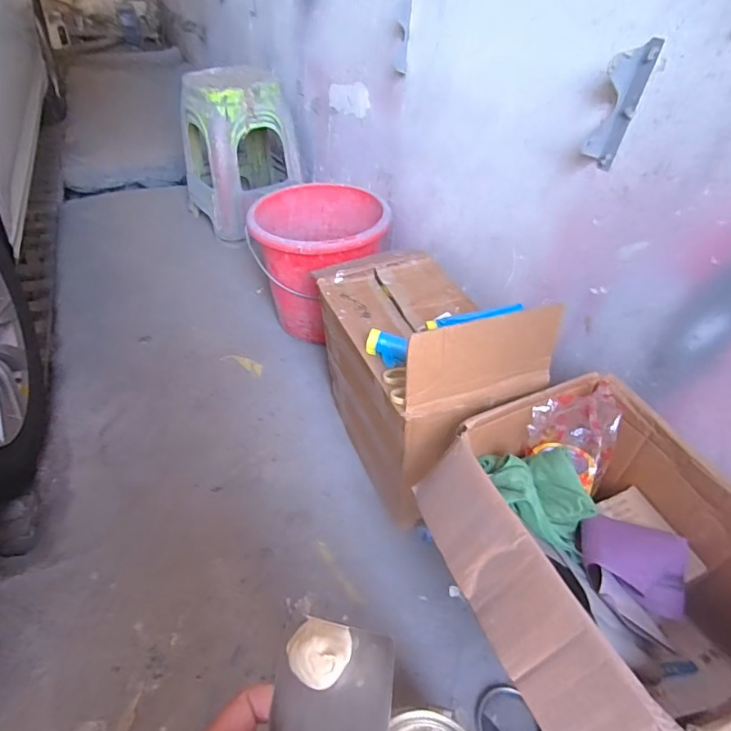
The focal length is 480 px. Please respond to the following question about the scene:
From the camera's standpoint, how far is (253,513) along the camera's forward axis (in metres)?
0.96

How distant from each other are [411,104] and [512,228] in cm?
47.6

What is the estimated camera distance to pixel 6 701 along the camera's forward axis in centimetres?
69.3

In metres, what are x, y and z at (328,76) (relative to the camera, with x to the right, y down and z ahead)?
(-0.128, -0.991, 1.643)

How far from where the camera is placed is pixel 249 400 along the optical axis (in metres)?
1.22

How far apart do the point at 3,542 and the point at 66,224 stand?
137.4 cm

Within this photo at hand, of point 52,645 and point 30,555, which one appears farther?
point 30,555

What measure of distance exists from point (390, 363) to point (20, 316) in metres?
0.88

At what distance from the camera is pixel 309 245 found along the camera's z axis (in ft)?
3.71

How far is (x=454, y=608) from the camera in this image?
832 mm

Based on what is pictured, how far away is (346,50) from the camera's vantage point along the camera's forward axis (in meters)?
1.50

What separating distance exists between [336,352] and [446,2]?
2.548ft

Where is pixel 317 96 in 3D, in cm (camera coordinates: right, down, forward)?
(-17.6, -98.6, 175.4)

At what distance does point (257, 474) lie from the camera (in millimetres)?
1035

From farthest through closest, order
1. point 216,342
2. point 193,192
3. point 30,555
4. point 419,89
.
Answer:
point 193,192 → point 216,342 → point 419,89 → point 30,555

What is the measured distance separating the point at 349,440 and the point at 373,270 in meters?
0.39

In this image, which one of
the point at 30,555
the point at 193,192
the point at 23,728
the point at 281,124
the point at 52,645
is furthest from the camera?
the point at 193,192

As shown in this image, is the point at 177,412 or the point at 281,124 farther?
the point at 281,124

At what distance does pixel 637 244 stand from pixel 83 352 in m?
1.35

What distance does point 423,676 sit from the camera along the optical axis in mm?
781

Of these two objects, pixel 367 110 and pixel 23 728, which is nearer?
pixel 23 728

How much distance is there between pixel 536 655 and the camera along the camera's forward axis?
1.751 ft

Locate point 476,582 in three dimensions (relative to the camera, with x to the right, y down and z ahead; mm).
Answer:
(141, 277, 609)
